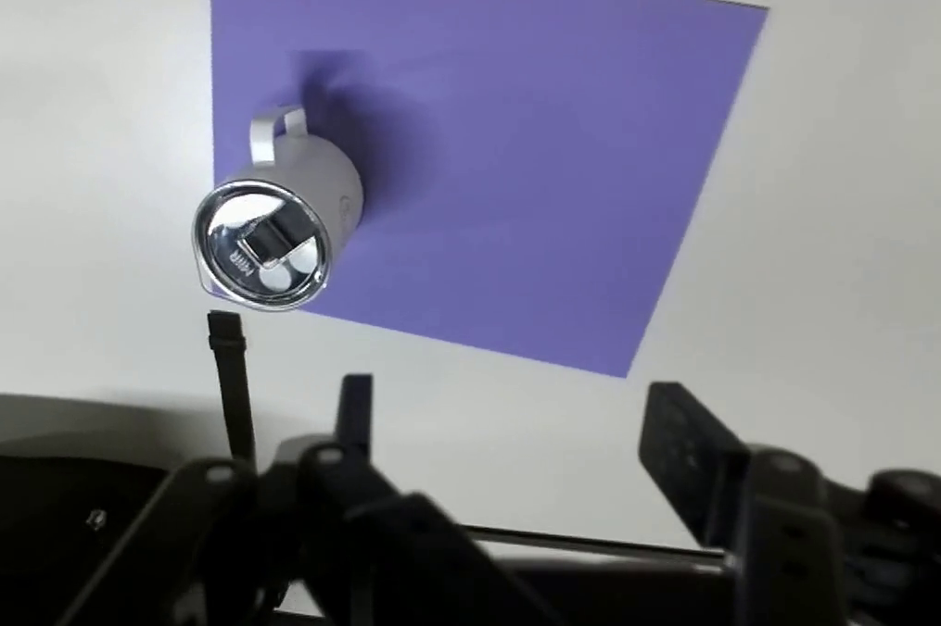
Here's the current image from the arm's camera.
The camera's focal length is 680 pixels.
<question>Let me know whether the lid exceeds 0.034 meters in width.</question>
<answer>Yes</answer>
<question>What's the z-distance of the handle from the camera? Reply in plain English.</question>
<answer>The camera's distance to the handle comes out to 0.432 meters.</answer>
